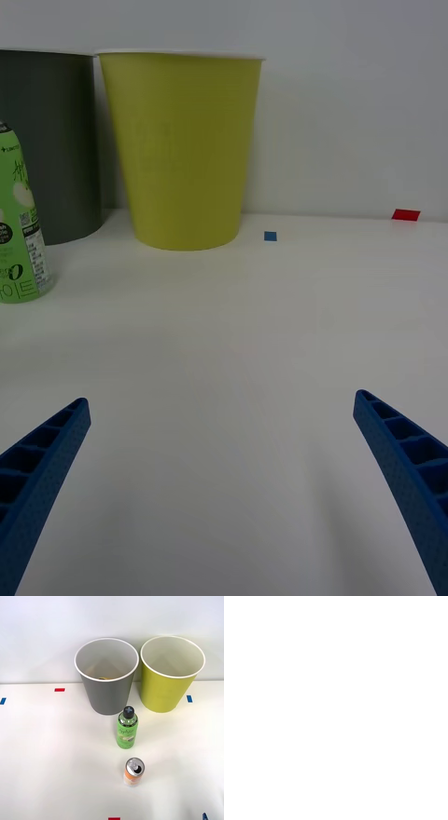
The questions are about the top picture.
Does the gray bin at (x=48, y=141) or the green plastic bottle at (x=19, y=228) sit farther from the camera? the gray bin
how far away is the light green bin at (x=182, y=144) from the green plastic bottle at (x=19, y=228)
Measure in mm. 199 mm
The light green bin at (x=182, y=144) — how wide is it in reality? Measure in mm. 172 mm
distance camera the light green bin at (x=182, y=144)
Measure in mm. 420 mm
